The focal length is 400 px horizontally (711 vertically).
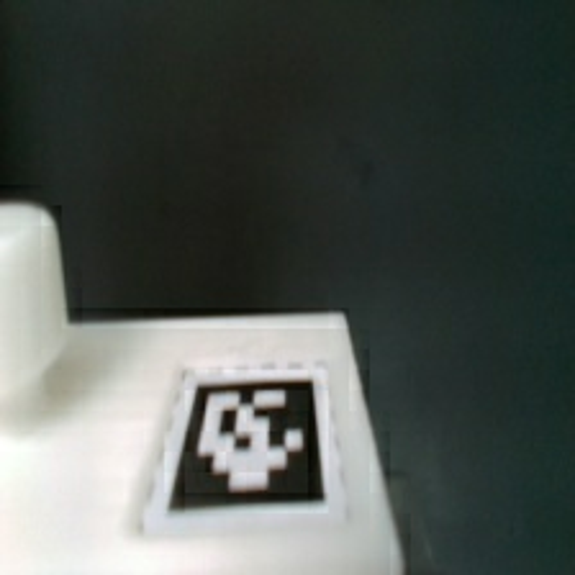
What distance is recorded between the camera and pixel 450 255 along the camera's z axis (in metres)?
0.14

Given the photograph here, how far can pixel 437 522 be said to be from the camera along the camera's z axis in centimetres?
15.9

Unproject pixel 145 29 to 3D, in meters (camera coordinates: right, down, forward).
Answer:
(-0.044, -0.043, 0.123)

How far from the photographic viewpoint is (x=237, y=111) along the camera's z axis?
12.8 centimetres

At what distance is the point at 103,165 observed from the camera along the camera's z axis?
128 millimetres

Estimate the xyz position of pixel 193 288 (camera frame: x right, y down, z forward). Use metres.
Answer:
(-0.033, 0.001, 0.137)

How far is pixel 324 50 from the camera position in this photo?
0.13m

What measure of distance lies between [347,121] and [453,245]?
4.5 cm

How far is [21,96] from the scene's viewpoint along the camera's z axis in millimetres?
123

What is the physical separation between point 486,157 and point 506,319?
0.115ft

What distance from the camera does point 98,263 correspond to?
13.3 cm

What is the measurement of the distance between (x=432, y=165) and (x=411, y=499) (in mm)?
72

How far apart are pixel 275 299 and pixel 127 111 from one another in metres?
0.06

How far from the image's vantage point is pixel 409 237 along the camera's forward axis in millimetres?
139

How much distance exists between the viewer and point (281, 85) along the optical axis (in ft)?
0.42

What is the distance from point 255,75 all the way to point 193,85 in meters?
0.02

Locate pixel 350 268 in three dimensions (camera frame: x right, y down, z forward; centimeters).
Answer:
(2.0, -0.3, 14.0)

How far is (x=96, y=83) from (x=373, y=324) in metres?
0.10
